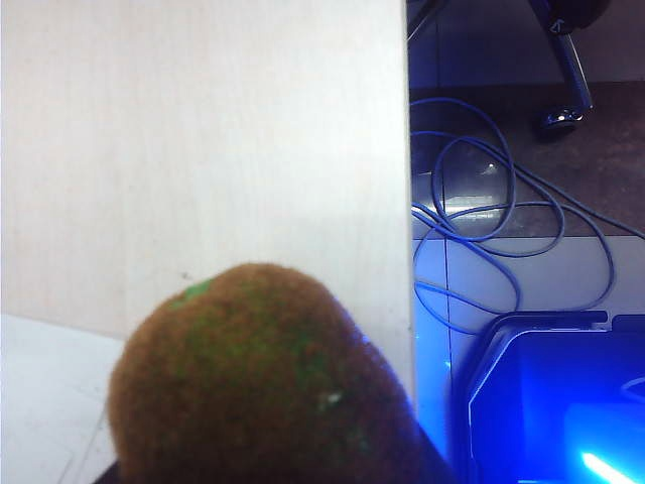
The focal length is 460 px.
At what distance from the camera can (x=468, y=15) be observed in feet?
2.931

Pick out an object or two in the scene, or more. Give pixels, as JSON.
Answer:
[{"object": "kiwi", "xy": [264, 383]}]

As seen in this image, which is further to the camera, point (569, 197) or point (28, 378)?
point (569, 197)

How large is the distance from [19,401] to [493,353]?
2.483 ft

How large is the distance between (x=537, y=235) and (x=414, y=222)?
227mm

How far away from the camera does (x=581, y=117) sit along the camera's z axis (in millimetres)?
816

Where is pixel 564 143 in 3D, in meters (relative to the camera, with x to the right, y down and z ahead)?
(0.440, -0.188, 0.866)

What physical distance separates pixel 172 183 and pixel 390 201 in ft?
0.207

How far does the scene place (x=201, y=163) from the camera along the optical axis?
13.3 cm

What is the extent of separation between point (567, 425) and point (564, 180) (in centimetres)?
43.6

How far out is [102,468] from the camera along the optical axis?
0.124 metres

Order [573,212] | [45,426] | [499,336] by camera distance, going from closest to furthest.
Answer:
1. [45,426]
2. [499,336]
3. [573,212]

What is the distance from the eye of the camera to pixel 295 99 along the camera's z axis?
0.441ft

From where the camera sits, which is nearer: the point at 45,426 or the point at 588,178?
the point at 45,426

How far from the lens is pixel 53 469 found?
125 mm

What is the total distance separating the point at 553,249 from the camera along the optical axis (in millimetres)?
848

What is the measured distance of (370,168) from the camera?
0.431 feet

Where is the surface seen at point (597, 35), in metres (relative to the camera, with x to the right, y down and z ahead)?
(0.512, -0.400, 0.883)
